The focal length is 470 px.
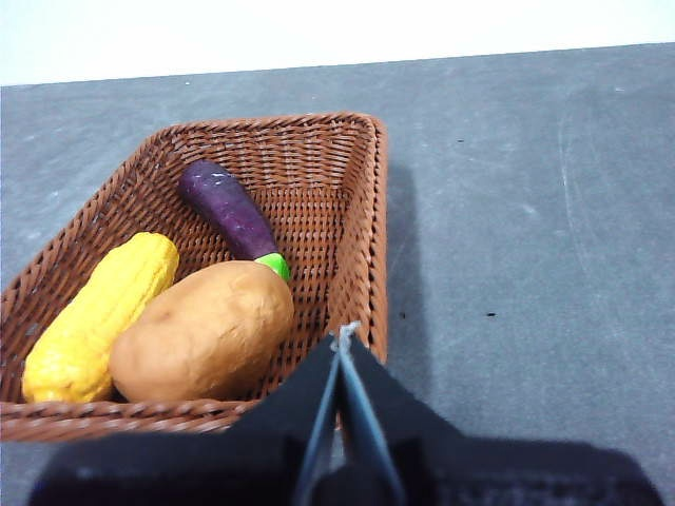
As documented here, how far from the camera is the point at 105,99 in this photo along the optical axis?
677 mm

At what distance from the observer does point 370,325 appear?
20.3 centimetres

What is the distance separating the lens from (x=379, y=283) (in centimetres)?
22.5

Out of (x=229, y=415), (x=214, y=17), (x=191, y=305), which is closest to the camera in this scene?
(x=229, y=415)

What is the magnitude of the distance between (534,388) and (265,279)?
147 mm

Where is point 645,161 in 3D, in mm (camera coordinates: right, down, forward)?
(256, -77, 408)

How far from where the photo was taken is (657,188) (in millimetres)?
376

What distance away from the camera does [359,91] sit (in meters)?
0.613

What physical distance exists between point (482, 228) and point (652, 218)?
0.120 meters

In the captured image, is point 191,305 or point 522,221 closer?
point 191,305

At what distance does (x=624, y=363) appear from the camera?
0.825 ft

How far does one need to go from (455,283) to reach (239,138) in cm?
21.3

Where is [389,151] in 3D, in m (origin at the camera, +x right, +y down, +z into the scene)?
(0.043, -0.099, 0.471)

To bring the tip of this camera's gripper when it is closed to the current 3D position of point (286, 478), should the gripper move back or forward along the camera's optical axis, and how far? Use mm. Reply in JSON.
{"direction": "back", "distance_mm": 77}

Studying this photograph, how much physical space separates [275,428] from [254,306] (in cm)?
14.5

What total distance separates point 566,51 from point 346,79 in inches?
12.08

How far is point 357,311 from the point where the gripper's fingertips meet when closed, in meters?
0.078

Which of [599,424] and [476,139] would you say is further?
[476,139]

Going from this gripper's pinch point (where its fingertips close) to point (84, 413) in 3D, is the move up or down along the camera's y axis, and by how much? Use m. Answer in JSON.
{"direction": "down", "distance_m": 0.034}

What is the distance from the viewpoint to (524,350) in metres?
0.264

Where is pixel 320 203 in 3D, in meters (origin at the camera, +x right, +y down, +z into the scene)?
(-0.021, -0.039, 0.384)

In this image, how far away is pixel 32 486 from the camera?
0.734 ft

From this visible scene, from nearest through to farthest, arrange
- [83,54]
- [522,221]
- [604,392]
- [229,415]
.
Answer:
[229,415] < [604,392] < [522,221] < [83,54]

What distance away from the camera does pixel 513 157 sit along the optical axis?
43.7 cm

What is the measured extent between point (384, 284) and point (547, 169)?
257mm

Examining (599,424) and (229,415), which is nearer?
(229,415)

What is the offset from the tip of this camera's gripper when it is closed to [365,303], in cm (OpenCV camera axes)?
(0.9, -0.3, 7.7)
